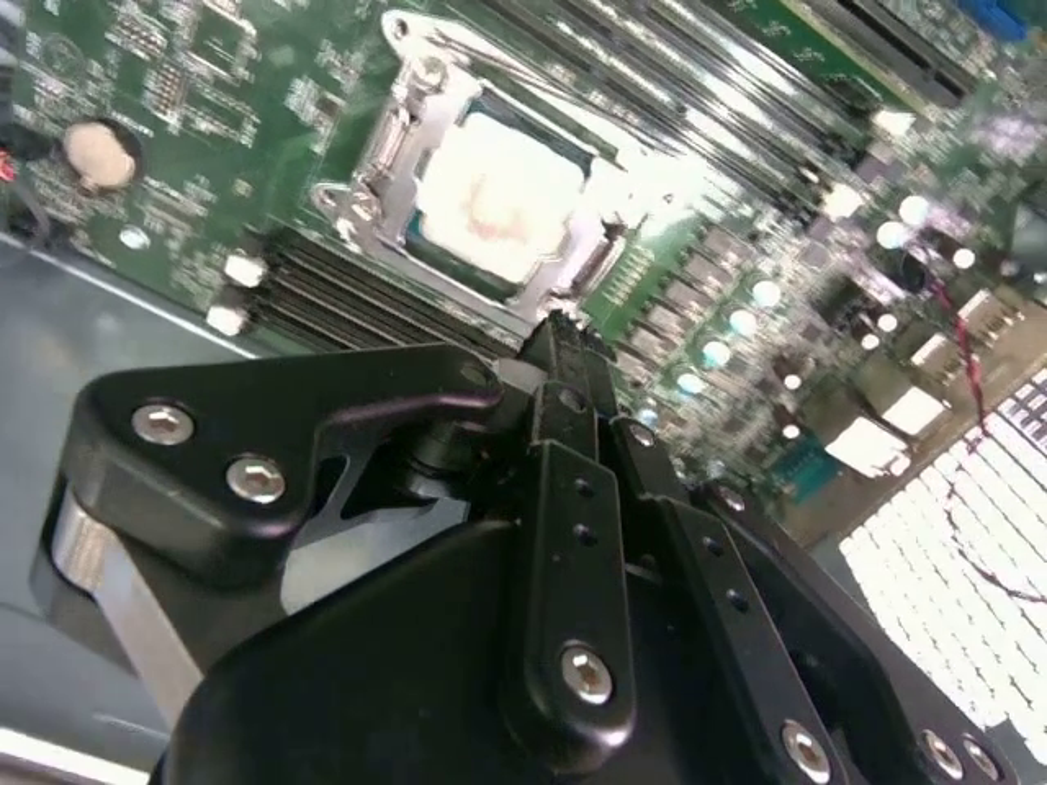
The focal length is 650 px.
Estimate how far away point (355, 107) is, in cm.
19.5
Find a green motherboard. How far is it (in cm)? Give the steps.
Pixel: (782, 170)
Edges: (79, 248), (1006, 248)
Span in the image = 1006 − 79 = 927 px
Physical span ≈ 31.1 cm
Distance = focal length × physical span ÷ span in the image = 650 × 31.1 ÷ 927 = 21.8 cm
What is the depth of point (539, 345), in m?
0.15
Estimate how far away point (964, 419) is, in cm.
20.7
